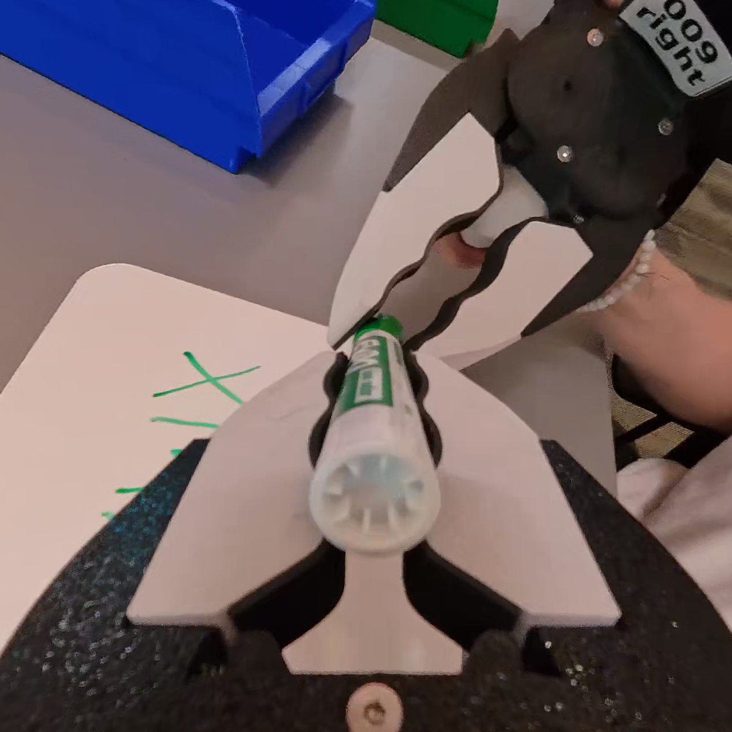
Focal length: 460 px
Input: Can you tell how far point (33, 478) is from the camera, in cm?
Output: 19.7 cm.
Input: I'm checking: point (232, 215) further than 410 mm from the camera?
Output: No.
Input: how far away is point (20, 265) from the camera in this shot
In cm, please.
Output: 24.7 cm.
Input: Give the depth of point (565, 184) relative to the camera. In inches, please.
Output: 6.7 in.
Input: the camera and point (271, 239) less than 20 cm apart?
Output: No.
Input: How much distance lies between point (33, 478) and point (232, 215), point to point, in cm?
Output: 19.0 cm.
